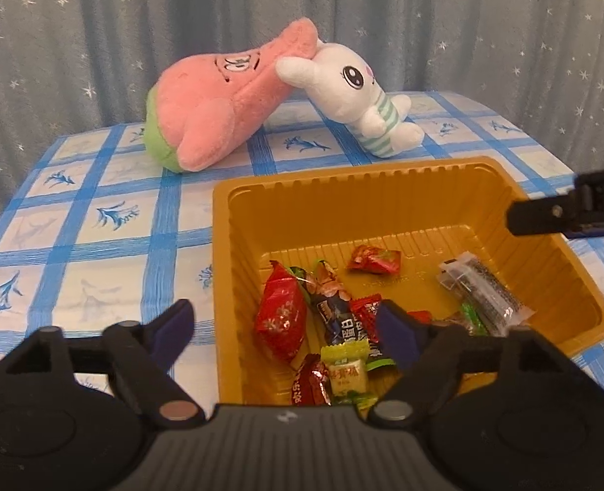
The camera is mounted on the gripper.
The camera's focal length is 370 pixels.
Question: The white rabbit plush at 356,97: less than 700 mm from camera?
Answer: Yes.

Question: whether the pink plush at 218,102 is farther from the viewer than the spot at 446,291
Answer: Yes.

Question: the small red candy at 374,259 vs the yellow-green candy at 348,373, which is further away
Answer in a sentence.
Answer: The small red candy is farther.

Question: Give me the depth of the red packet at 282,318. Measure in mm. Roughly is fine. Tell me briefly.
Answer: Estimated at 229 mm.

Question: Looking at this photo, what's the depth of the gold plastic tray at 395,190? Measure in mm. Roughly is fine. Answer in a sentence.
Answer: The depth is 317 mm.

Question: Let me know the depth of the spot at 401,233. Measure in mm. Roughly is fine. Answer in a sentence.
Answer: It's 343 mm away.

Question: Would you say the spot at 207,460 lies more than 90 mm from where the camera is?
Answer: No.

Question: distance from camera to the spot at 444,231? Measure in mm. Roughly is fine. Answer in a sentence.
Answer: The depth is 346 mm.

